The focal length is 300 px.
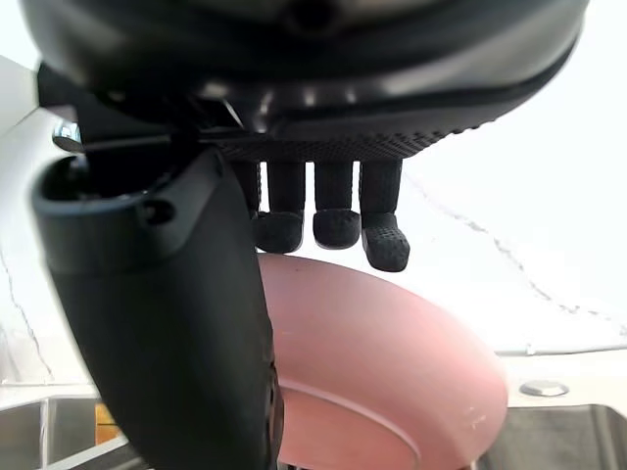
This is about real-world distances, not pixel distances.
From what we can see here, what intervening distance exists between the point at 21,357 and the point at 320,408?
3.178ft

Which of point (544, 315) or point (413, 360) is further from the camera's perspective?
point (544, 315)

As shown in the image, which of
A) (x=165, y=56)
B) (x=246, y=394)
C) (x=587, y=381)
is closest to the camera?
(x=165, y=56)

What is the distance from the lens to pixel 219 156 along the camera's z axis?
5.4 centimetres

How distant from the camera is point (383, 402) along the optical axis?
4.11 inches

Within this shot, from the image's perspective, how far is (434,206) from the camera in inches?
14.86

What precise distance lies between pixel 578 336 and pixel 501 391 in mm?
263

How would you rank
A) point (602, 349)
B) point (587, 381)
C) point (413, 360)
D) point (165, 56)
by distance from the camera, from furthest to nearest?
1. point (602, 349)
2. point (587, 381)
3. point (413, 360)
4. point (165, 56)

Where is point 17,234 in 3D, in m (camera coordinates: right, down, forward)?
(-0.838, -0.014, 0.807)

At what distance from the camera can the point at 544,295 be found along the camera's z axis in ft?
1.04

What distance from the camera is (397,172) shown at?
125mm

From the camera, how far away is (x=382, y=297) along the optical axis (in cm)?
10.0

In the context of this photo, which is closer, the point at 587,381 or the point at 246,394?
the point at 246,394

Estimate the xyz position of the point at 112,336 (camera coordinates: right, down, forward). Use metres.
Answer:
(-0.032, 0.015, 0.045)

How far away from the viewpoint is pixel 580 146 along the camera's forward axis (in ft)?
1.06

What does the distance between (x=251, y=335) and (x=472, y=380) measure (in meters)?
0.09

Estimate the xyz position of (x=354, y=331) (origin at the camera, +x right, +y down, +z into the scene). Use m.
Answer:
(0.012, 0.030, 0.098)

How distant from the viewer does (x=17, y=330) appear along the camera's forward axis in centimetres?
72.9

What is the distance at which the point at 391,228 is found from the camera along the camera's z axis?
0.13m

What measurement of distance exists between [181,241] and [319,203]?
89mm

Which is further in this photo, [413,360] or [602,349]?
[602,349]

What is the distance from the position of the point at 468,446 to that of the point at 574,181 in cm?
33.4

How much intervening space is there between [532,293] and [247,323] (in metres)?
0.36
